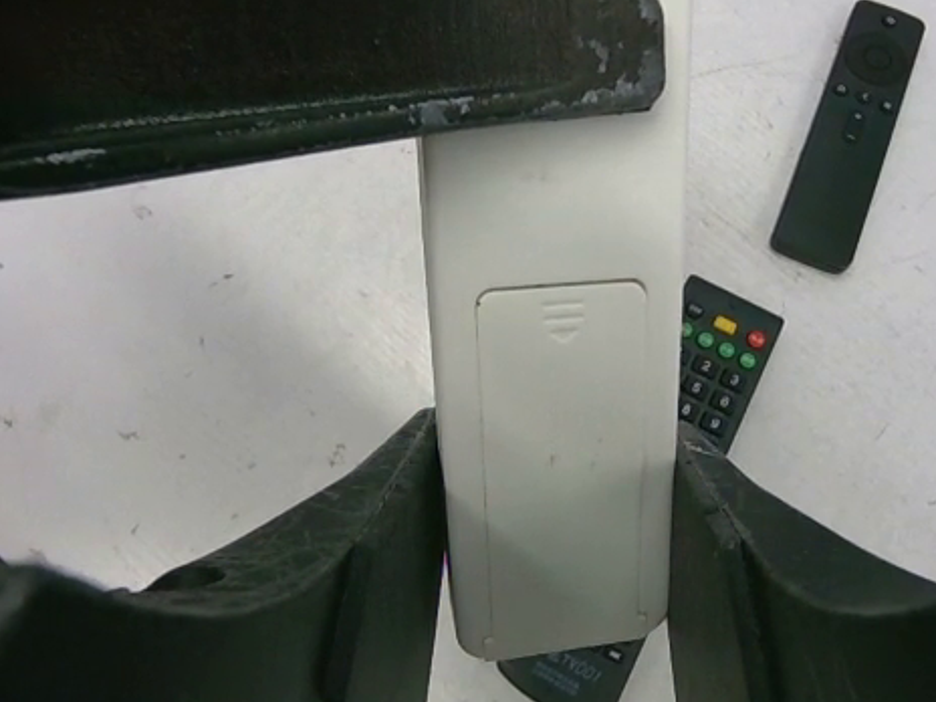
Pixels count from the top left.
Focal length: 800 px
**Question:** Which way should I slide the crop box to centre the black remote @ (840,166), left or right?
**Answer:** right

**Question:** Rotate the picture so its right edge becomes the top. Is the black remote now above or below the white remote control?
**Answer:** above

**Question:** Suppose a lens blur is added that grows stronger with distance from the camera. Which of the white remote control or the black remote would be less blurred?
**Answer:** the white remote control

